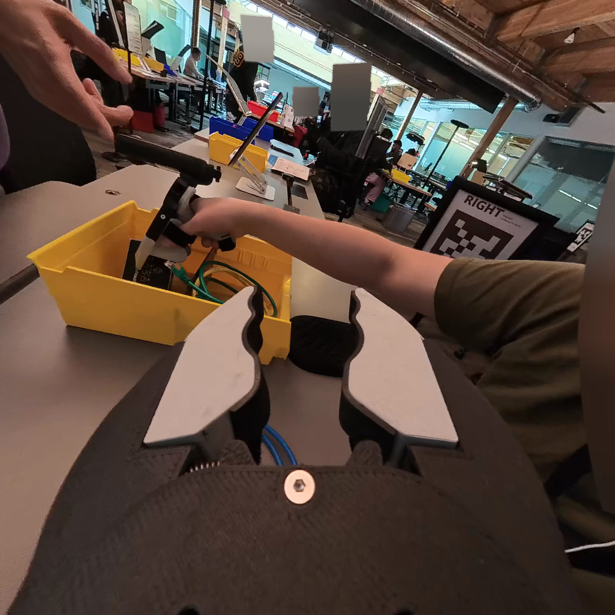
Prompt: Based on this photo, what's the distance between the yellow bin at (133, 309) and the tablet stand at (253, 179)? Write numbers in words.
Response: ninety-seven centimetres

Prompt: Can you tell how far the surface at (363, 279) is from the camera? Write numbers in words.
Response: forty-two centimetres

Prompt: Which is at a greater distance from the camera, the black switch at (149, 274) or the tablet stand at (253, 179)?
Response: the tablet stand

